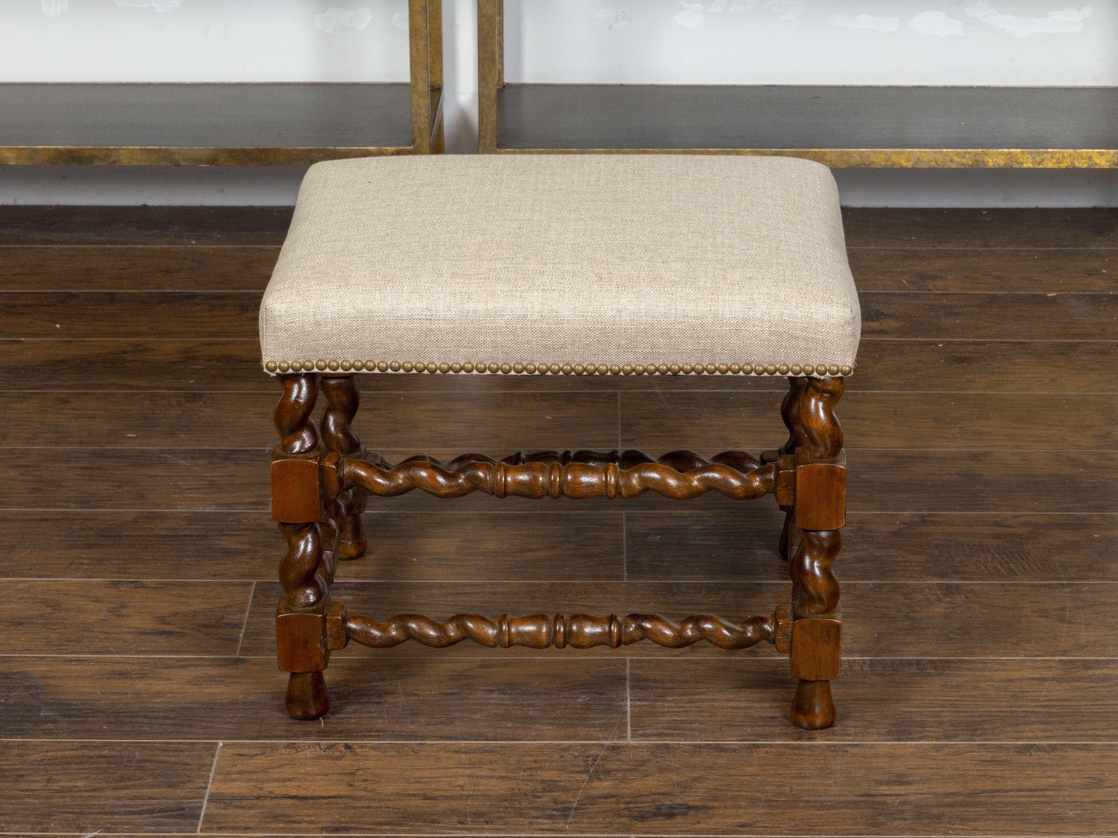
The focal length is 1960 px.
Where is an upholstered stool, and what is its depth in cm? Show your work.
Pixel: (560, 316)
Edges: (265, 370), (855, 352)
Apparent size = √((855 - 265)² + (370 - 352)²) = 590 px
True size ≈ 50.4 cm
Depth = focal length × true size / apparent size = 1960 × 50.4 / 590 = 167.4 cm
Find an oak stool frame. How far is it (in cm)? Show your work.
Pixel: (357, 473)
Edges: (281, 526), (840, 544)
Apparent size = √((840 - 281)² + (544 - 526)²) = 559 px
True size ≈ 48.8 cm
Depth = focal length × true size / apparent size = 1960 × 48.8 / 559 = 171.1 cm
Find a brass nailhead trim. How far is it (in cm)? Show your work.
Pixel: (542, 367)
Edges: (265, 367), (855, 371)
Apparent size = √((855 - 265)² + (371 - 367)²) = 590 px
True size ≈ 48.8 cm
Depth = focal length × true size / apparent size = 1960 × 48.8 / 590 = 162.1 cm
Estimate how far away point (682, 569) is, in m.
1.979
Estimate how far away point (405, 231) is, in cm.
167.1
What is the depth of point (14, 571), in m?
1.969
